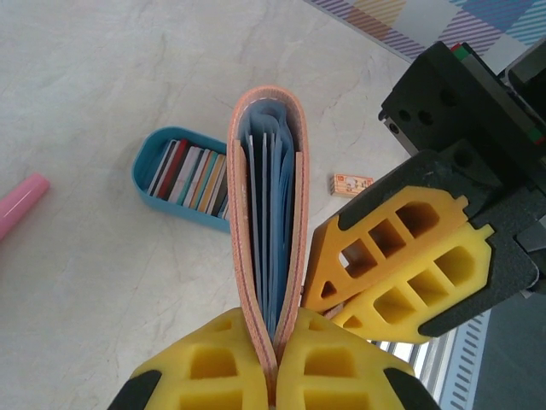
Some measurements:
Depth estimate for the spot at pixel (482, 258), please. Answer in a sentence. It's roughly 102 millimeters from the lens.
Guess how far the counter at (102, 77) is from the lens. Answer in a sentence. The depth is 470 millimeters.
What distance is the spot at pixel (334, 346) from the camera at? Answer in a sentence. I'd estimate 71 millimeters.
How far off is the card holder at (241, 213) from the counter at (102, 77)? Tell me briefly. approx 494 millimeters
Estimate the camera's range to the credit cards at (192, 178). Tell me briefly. Estimated at 409 millimeters.
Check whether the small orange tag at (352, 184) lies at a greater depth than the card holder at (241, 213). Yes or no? yes
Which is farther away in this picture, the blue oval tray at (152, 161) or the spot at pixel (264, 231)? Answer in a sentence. The blue oval tray at (152, 161), it's more distant.
